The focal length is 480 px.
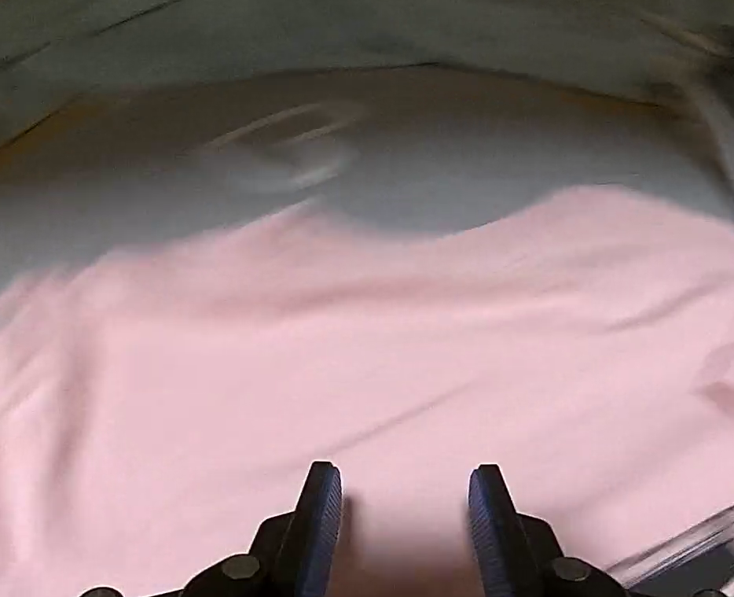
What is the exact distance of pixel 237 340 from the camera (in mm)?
191

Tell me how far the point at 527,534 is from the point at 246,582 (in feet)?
0.185

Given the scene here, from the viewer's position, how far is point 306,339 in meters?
0.191

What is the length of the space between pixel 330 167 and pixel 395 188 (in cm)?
5.0

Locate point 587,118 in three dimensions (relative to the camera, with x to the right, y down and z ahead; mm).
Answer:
(193, -167, 381)

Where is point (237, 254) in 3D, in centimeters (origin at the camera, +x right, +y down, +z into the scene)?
(-6.3, -2.2, 23.1)

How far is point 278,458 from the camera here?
0.153 metres

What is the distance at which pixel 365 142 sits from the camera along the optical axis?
332mm

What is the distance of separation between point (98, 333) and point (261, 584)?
16.7 cm

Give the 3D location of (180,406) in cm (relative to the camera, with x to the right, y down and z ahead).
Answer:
(-7.0, 3.9, 16.8)

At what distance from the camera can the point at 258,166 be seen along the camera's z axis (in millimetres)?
311

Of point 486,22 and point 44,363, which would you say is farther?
point 486,22

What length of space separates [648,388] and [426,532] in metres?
0.111

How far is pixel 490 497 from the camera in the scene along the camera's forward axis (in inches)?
3.95

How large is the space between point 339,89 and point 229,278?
270 millimetres

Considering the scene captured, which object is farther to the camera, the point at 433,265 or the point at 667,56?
the point at 667,56

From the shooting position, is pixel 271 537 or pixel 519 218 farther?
pixel 519 218

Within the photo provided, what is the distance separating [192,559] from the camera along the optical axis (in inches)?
4.98

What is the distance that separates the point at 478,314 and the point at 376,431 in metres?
0.071

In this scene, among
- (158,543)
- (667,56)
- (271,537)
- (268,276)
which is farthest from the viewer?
(667,56)

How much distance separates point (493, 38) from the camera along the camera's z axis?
427 mm

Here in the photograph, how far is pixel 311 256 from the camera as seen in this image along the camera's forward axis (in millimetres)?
229

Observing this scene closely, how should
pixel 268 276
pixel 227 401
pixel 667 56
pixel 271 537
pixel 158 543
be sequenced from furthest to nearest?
pixel 667 56, pixel 268 276, pixel 227 401, pixel 158 543, pixel 271 537
